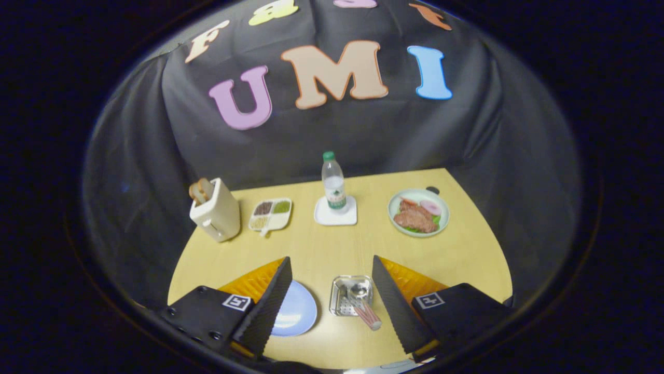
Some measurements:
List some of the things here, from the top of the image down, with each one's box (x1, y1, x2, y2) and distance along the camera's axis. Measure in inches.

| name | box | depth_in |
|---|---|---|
| colorful foam letter | [209, 65, 272, 130] | 18.8 |
| plastic bottle | [322, 151, 349, 214] | 17.9 |
| white divided dish | [388, 189, 450, 237] | 21.7 |
| white divided dish | [314, 196, 357, 225] | 21.9 |
| white divided dish | [247, 198, 293, 231] | 21.7 |
| meat | [394, 200, 438, 233] | 18.2 |

